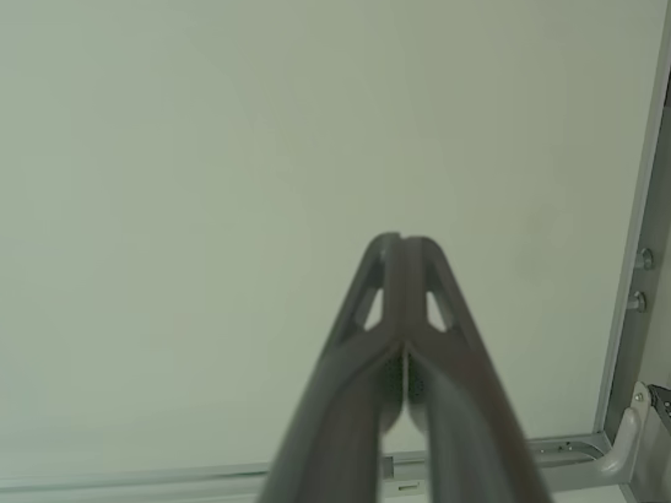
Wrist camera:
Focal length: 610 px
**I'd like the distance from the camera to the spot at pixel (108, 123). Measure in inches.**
33.5 inches

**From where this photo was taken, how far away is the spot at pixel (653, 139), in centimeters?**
83.7 centimeters

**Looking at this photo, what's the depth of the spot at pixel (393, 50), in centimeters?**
78.7 centimeters

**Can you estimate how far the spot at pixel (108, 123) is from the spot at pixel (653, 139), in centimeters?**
78.2 centimeters

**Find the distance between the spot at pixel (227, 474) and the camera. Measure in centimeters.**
120.4 centimeters

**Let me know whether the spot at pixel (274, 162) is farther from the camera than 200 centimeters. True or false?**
False

